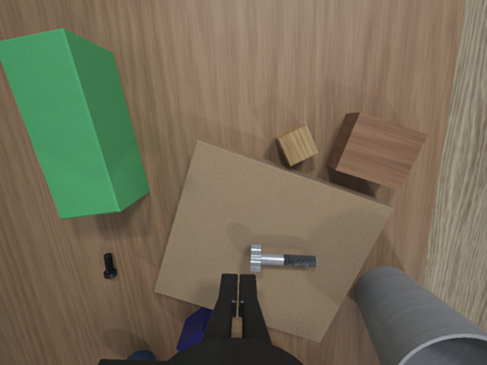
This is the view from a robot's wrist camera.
required lateral move for the bolt at (109, 267): left
the bolt at (278, 259) L/R of the jaws: right
in-hand camera vertical offset from the gripper's centerline to the box at (275, 220): up by 0.019 m
lateral correction for the block at (375, 150): right
the box at (275, 220) left or right of hand: right
hand-frame displacement to the cube at (297, 144): right by 0.047 m; up by 0.084 m; forward by 0.058 m
